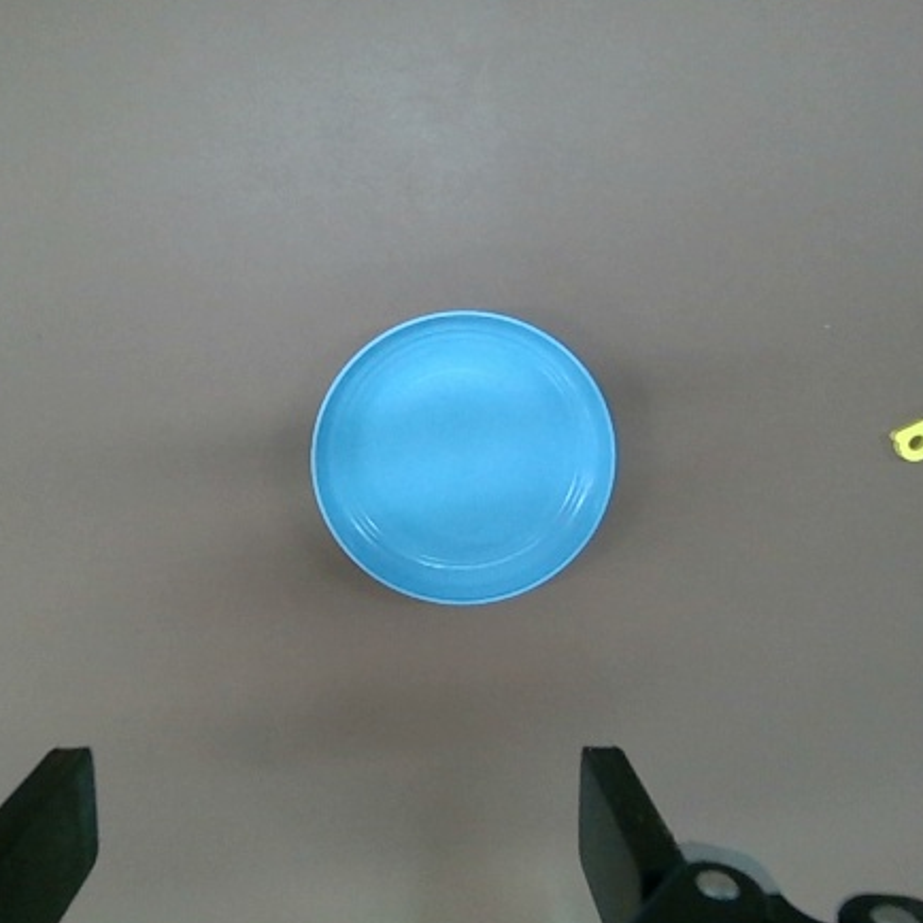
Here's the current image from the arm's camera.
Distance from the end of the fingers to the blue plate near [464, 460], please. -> 0.400m
